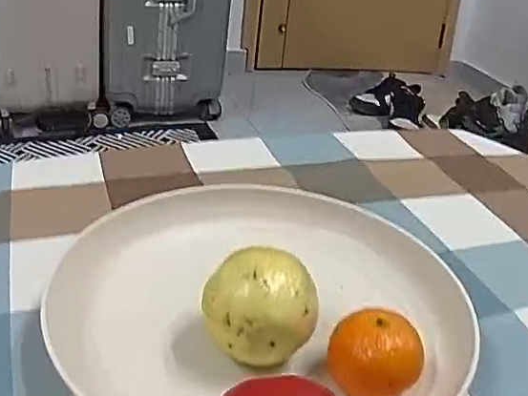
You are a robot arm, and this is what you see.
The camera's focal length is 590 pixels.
Question: A curtain drawn sideways across the camera's view hides the mandarin at (376, 354) sooner than the yellow-green fruit at (262, 306). Was it drawn from the right or left?
Answer: Right.

Question: If one person said the mandarin at (376, 354) is left of the yellow-green fruit at (262, 306) and another said the yellow-green fruit at (262, 306) is left of the mandarin at (376, 354), which claim would be right, the second claim or the first claim?
Answer: The second claim.

Question: If you cut the picture in two and binned the half with the part of the cream plate at (107, 292), which half, right or left, did you bin?
Answer: Left.

